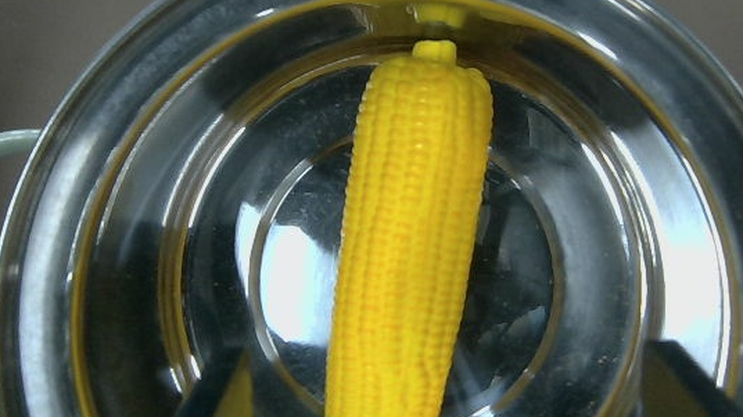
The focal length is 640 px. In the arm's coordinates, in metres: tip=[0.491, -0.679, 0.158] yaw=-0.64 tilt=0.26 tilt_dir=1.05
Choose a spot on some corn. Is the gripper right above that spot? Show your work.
Corn: pixel (426, 107)
Going straight down, the gripper lands at: (436, 320)
Offset right in the picture: about -0.002 m
Offset up in the picture: about 0.073 m
Picture right, in the arm's axes = (cos(yaw), sin(yaw)) = (cos(-0.64), sin(-0.64)) = (0.802, -0.597)
Picture up, in the arm's axes = (-sin(yaw), cos(yaw)) = (0.597, 0.802)
Move = offset right * picture right + offset up * picture up = -0.002 * (0.802, -0.597) + 0.073 * (0.597, 0.802) = (0.042, 0.060) m
New position = tip + move = (0.491, -0.679) + (0.042, 0.060) = (0.533, -0.619) m
Length of the move = sqrt(0.042^2 + 0.060^2) = 0.073 m
Lined up (within 0.02 m)? 0.073 >= 0.02, so no
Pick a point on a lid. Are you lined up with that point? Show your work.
Lid: pixel (171, 236)
Going straight down, the gripper lands at: (436, 320)
Offset right in the picture: about -0.101 m
Offset up in the picture: about 0.031 m
Picture right, in the arm's axes = (cos(yaw), sin(yaw)) = (cos(-0.64), sin(-0.64)) = (0.802, -0.597)
Picture up, in the arm's axes = (-sin(yaw), cos(yaw)) = (0.597, 0.802)
Move = offset right * picture right + offset up * picture up = -0.101 * (0.802, -0.597) + 0.031 * (0.597, 0.802) = (-0.062, 0.085) m
New position = tip + move = (0.491, -0.679) + (-0.062, 0.085) = (0.429, -0.594) m
Length of the move = sqrt((-0.062)^2 + 0.085^2) = 0.105 m
Lined up (within 0.02 m)? 0.105 >= 0.02, so no
